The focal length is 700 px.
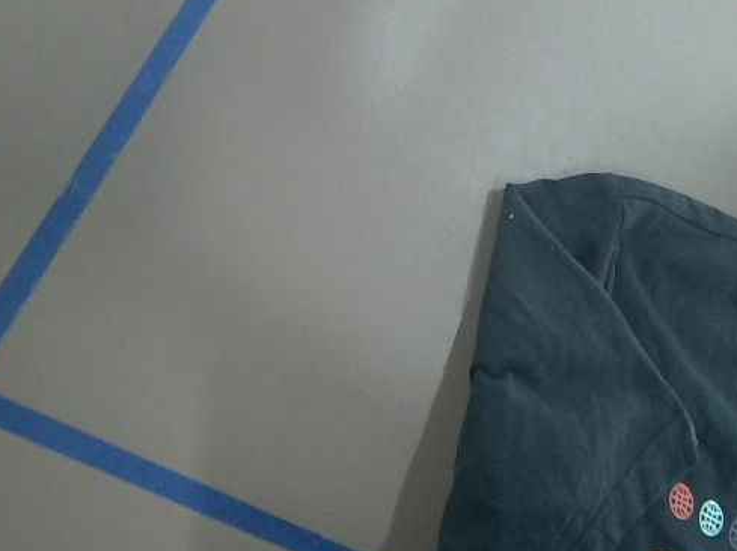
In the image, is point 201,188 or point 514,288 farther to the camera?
point 514,288

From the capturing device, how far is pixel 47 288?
25.9 cm

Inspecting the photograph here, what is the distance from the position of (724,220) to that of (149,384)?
1.050ft

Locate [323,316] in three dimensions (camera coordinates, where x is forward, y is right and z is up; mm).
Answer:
(297, -19, -18)

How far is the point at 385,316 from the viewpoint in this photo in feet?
1.010

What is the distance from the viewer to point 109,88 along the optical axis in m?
0.280

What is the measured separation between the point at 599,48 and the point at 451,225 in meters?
0.142

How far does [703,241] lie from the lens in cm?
38.4

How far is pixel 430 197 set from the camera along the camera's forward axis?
32.7 centimetres

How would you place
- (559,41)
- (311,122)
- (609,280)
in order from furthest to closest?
(559,41) > (609,280) > (311,122)

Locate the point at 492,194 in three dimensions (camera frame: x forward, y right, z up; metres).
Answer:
(0.340, 0.060, 0.039)

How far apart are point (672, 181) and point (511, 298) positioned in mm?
138

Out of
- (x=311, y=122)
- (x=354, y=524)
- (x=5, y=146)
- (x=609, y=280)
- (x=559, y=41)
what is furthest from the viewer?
(x=559, y=41)

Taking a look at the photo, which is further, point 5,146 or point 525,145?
point 525,145

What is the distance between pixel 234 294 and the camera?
11.19 inches

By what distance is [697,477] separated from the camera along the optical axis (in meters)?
0.340

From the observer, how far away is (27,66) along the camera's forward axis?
0.886 feet

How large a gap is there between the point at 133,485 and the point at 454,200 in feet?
0.607

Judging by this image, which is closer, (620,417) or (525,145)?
(620,417)

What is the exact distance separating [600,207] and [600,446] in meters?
0.123

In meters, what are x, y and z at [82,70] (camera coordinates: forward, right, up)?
(0.277, -0.110, 0.079)

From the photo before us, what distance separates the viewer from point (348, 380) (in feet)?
0.972

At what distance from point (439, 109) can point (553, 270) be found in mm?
95
